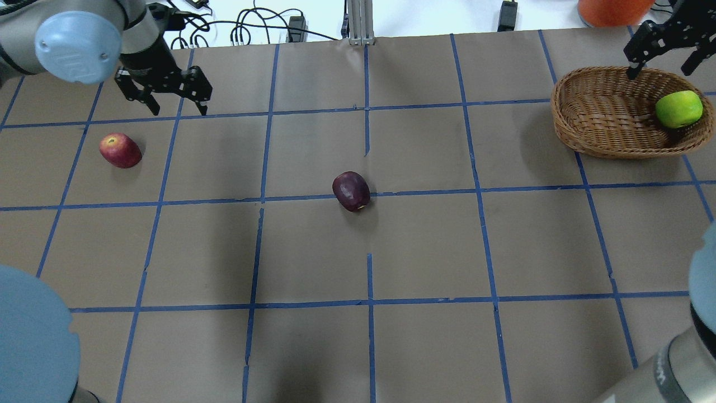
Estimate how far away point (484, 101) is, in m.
0.972
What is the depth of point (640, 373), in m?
0.345
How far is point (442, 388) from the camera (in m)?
0.714
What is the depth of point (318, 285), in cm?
80.5
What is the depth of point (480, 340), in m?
0.743
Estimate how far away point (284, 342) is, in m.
0.766
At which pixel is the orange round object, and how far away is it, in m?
(599, 13), 1.102 m
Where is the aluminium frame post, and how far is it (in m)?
(359, 12), 0.973 m
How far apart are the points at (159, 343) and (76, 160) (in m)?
0.527
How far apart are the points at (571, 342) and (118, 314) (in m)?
0.898
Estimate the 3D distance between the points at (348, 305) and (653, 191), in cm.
70.5
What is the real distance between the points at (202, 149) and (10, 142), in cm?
50.6
